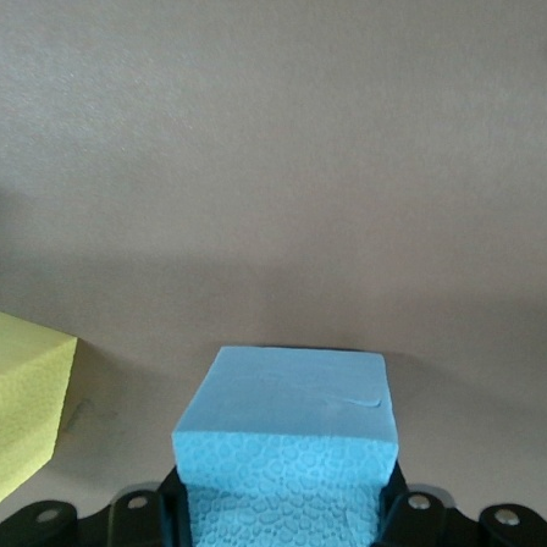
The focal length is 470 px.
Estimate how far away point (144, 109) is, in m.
0.178
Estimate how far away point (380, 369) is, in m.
0.164
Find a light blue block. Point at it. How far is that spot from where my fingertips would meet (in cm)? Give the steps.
Where the fingertips would meet: at (291, 477), depth ≈ 16.4 cm
Light blue block: at (286, 446), depth ≈ 12.3 cm
Ahead = object depth − fingertip depth = 12.3 − 16.4 = -4.1 cm
Right of the fingertips ≈ 0.1 cm
Down from the fingertips ≈ -2.4 cm
Straight-line distance = √(ahead² + right² + down²) = √((-4.1)² + 0.1² + (-2.4)²) = 4.8 cm
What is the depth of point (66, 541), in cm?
10.6
